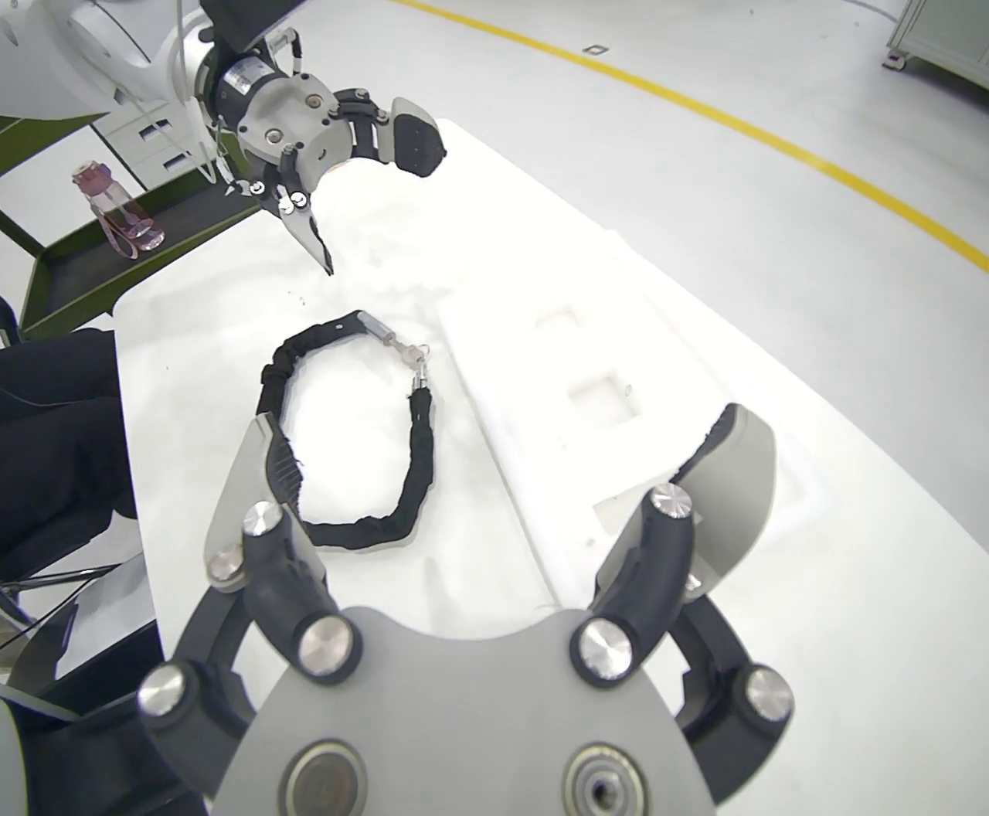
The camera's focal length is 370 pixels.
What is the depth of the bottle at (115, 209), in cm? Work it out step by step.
Real span ≈ 10.0 cm
Opposite edges: (100, 224), (131, 196)
Apparent span = sqrt((131 - 100)^2 + (224 - 196)^2) = 42 px
Distance = focal length * real span / apparent span = 370 * 10.0 / 42 = 88.1 cm
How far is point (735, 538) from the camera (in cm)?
7.9
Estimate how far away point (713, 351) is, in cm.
30.2
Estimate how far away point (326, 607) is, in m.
0.068
